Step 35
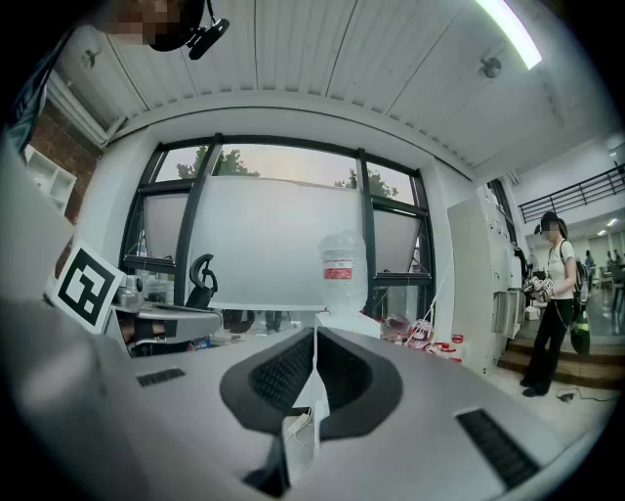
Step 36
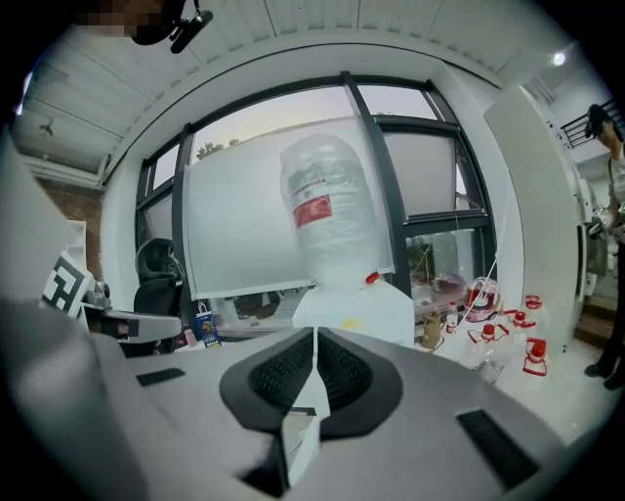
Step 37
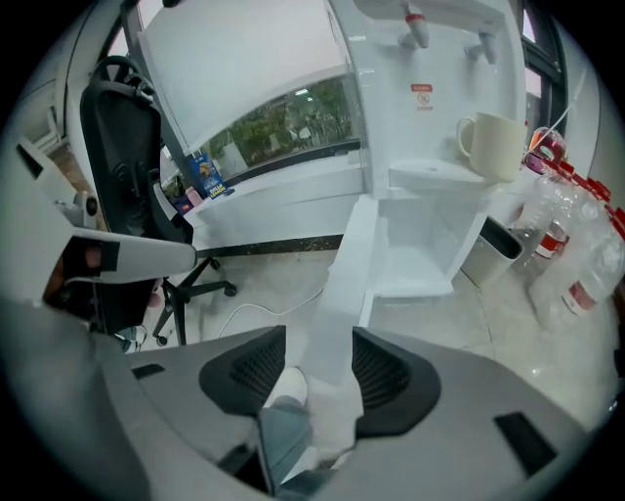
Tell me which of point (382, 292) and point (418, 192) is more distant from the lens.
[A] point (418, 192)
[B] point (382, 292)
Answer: [B] point (382, 292)
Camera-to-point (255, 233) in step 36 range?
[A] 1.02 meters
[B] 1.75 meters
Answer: [A] 1.02 meters
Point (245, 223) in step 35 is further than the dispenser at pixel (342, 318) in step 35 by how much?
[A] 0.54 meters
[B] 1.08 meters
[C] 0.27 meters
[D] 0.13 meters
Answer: [A] 0.54 meters
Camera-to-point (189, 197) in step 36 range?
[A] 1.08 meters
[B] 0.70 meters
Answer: [A] 1.08 meters
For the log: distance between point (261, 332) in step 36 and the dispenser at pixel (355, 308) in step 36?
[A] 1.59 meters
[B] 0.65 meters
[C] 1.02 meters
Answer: [C] 1.02 meters
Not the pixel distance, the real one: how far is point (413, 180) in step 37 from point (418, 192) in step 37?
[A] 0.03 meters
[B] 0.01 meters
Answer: [A] 0.03 meters
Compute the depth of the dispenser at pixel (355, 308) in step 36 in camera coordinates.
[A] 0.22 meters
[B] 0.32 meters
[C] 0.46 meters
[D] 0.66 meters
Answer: [B] 0.32 meters
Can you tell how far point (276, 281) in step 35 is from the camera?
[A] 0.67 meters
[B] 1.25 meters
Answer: [B] 1.25 meters
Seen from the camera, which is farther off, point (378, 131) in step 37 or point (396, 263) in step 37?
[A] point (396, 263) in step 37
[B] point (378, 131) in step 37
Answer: [A] point (396, 263) in step 37
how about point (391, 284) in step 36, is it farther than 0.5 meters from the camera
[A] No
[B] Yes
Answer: [B] Yes
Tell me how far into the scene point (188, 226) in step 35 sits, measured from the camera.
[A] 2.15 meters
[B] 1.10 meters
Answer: [B] 1.10 meters
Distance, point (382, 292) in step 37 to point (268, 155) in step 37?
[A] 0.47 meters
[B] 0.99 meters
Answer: [B] 0.99 meters
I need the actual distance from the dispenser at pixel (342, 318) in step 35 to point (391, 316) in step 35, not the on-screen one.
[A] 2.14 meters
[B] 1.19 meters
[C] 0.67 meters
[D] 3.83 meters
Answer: [B] 1.19 meters
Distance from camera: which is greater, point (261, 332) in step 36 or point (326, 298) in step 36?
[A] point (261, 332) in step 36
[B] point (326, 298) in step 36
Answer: [A] point (261, 332) in step 36
